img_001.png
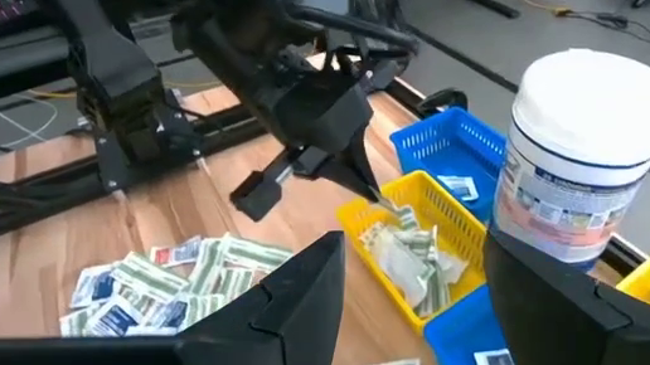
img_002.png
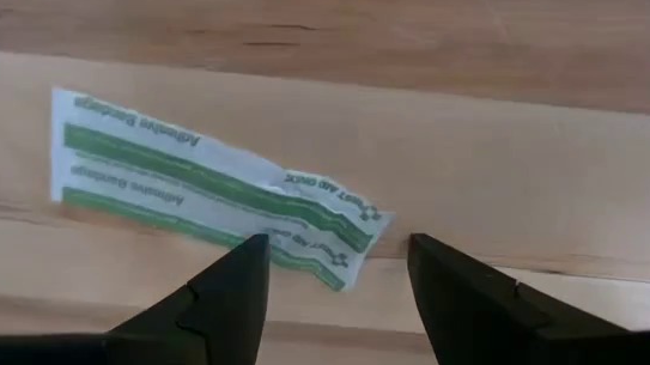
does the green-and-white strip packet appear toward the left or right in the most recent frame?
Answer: left
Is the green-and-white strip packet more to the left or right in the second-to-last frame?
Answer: left
